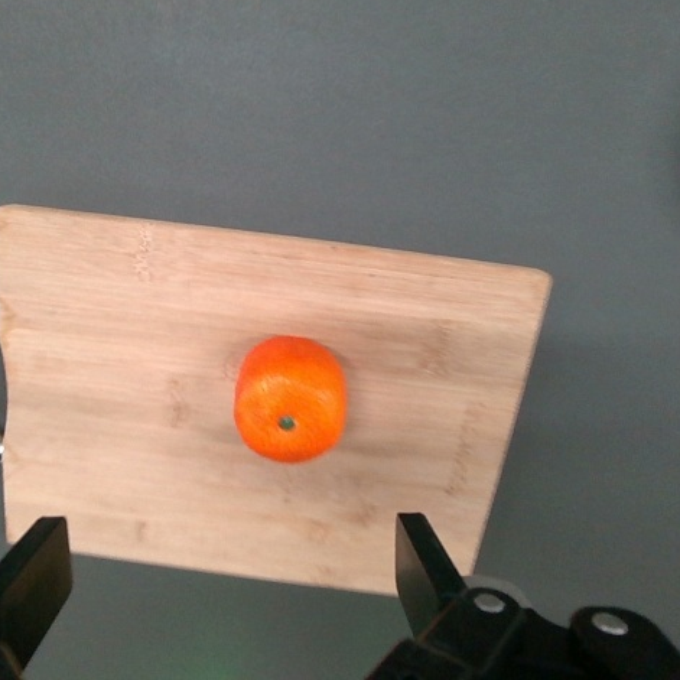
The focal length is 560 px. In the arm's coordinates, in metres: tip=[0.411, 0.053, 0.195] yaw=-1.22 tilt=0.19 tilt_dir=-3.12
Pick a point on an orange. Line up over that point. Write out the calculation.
Orange: pixel (289, 394)
Spot straight below the gripper: (266, 388)
Error right in the image ≈ 0.012 m
Error up in the image ≈ -0.002 m
Image right, in the arm's axes = (cos(yaw), sin(yaw)) = (cos(-1.22), sin(-1.22)) = (0.344, -0.939)
Image up, in the arm's axes = (-sin(yaw), cos(yaw)) = (0.939, 0.344)
Move = error right × image right + error up × image up = 0.012 × (0.344, -0.939) + (-0.002) × (0.939, 0.344) = (0.002, -0.012) m
Target = tip + move = (0.411, 0.053) + (0.002, -0.012) = (0.413, 0.041) m
Distance to move = √(0.002² + (-0.012)²) = 0.012 m
Lined up before moving (within 0.02 m)? 0.012 < 0.02, so yes
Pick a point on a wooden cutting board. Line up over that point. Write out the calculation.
Wooden cutting board: pixel (132, 318)
Spot straight below the gripper: (266, 388)
Error right in the image ≈ -0.085 m
Error up in the image ≈ 0.027 m
Image right, in the arm's axes = (cos(yaw), sin(yaw)) = (cos(-1.22), sin(-1.22)) = (0.344, -0.939)
Image up, in the arm's axes = (-sin(yaw), cos(yaw)) = (0.939, 0.344)
Move = error right × image right + error up × image up = -0.085 × (0.344, -0.939) + 0.027 × (0.939, 0.344) = (-0.004, 0.089) m
Target = tip + move = (0.411, 0.053) + (-0.004, 0.089) = (0.407, 0.142) m
Distance to move = √((-0.004)² + 0.089²) = 0.089 m
Lined up before moving (within 0.02 m)? 0.089 ≥ 0.02, so no
